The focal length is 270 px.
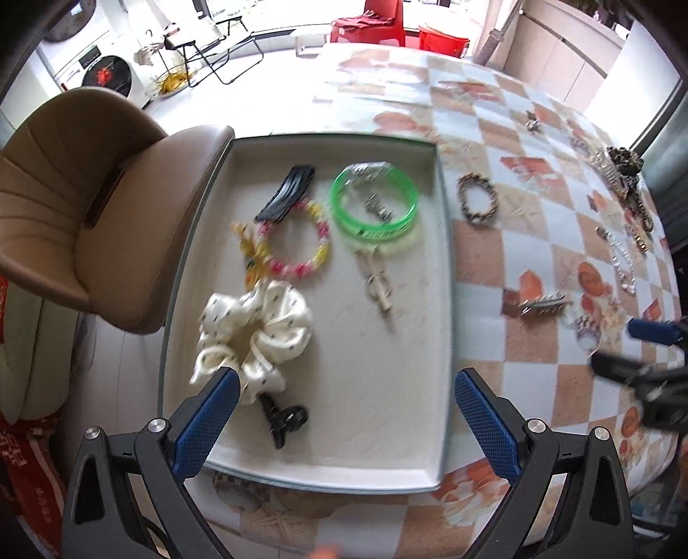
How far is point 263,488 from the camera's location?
0.163 m

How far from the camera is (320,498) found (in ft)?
0.528

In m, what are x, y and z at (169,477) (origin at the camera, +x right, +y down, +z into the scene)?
(-0.045, 0.047, 0.044)

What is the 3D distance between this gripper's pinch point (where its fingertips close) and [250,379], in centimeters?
7.5

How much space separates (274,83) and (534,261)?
1684 mm

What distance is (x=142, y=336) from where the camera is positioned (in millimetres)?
786

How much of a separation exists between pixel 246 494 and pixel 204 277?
0.190 metres

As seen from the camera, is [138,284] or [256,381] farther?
[138,284]

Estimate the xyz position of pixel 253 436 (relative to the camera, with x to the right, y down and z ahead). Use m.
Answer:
(-0.073, 0.112, 0.178)

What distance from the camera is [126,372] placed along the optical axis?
74.6 cm

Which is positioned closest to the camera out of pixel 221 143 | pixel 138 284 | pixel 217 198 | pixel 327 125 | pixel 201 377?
pixel 201 377

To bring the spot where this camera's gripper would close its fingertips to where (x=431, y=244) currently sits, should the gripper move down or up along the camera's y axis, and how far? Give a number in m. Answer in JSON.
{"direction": "up", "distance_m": 0.078}

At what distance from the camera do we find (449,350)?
0.555 feet

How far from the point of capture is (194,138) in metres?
0.451

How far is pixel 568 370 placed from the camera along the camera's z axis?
185mm

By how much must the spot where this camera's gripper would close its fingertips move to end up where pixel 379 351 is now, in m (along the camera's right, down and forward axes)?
(0.025, 0.008, 0.065)

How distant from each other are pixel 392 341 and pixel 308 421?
8.9 centimetres

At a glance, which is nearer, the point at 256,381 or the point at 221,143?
the point at 256,381

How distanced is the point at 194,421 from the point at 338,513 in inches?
6.43

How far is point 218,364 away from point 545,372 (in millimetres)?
269

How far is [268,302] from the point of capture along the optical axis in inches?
7.52

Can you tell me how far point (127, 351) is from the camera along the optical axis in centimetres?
76.8

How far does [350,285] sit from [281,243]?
0.071 meters

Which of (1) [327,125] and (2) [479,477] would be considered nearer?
(2) [479,477]

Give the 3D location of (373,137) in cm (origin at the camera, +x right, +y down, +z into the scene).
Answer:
(2.5, -15.0, 22.2)

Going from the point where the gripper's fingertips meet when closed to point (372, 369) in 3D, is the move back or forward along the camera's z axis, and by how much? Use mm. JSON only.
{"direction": "forward", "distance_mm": 62}

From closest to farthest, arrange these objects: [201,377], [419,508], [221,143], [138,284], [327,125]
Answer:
[201,377] → [419,508] → [327,125] → [138,284] → [221,143]
